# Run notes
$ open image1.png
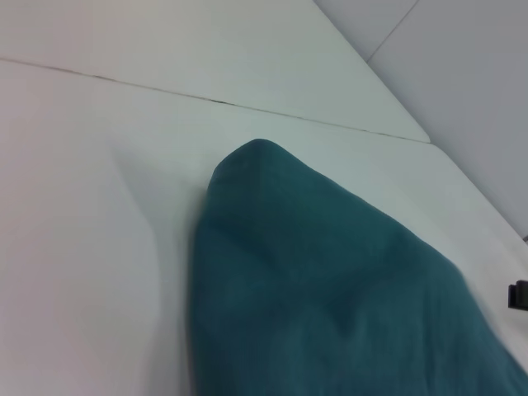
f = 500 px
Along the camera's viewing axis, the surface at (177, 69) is 419 millimetres out.
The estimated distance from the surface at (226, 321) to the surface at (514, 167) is 627 millimetres.
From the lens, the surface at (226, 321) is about 242 millimetres away.
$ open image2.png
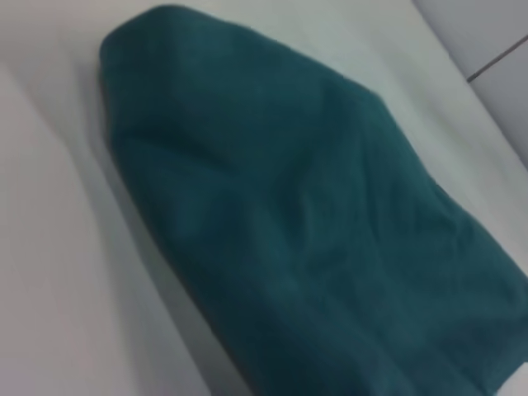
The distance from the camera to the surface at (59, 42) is 248 millimetres.
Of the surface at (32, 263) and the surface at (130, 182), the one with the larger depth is the surface at (130, 182).
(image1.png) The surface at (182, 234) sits 284 millimetres from the camera.
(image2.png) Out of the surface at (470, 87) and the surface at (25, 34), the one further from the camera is the surface at (470, 87).
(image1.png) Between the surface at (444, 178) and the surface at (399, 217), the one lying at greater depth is the surface at (444, 178).
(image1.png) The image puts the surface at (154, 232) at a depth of 270 millimetres.
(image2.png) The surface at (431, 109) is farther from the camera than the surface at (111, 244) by 354 millimetres.
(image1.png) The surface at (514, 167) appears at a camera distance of 728 millimetres.
